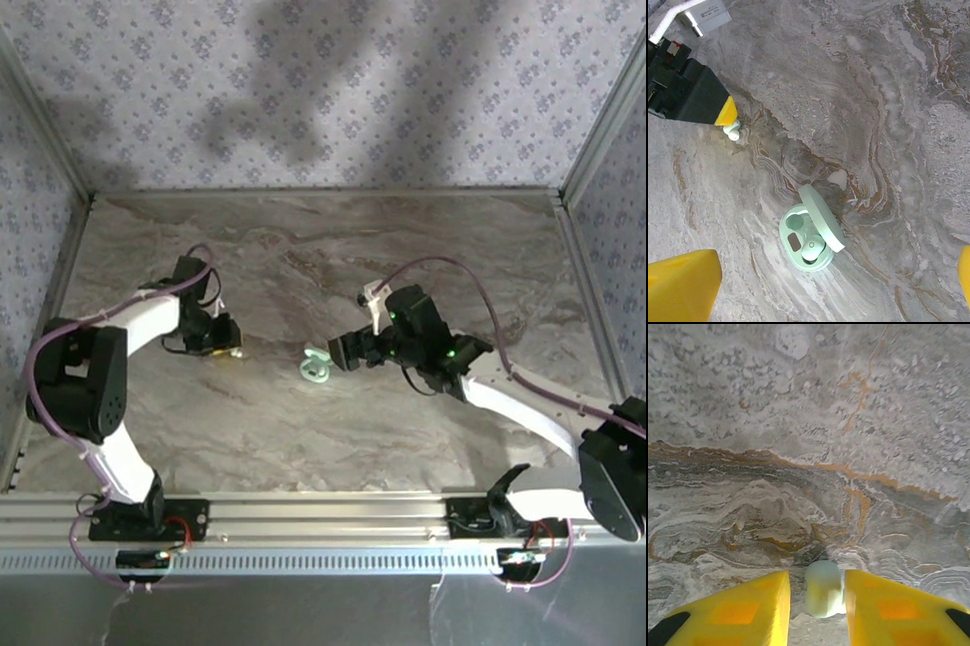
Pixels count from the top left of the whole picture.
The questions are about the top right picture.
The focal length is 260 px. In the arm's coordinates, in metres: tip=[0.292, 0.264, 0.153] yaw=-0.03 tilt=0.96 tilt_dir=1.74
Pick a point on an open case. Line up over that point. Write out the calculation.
Open case: pixel (823, 217)
Where the gripper would land: (885, 280)
Error right in the picture ≈ -0.033 m
Error up in the picture ≈ 0.040 m
Picture right, in the arm's axes = (cos(yaw), sin(yaw)) = (cos(-0.03), sin(-0.03)) = (1.000, -0.030)
Picture up, in the arm's axes = (-sin(yaw), cos(yaw)) = (0.030, 1.000)
Move = error right × picture right + error up × picture up = -0.033 × (1.000, -0.030) + 0.040 × (0.030, 1.000) = (-0.032, 0.041) m
New position = tip + move = (0.292, 0.264) + (-0.032, 0.041) = (0.260, 0.305) m
Distance to move = √((-0.032)² + 0.041²) = 0.052 m
Already lined up (within 0.02 m)? 0.052 ≥ 0.02, so no
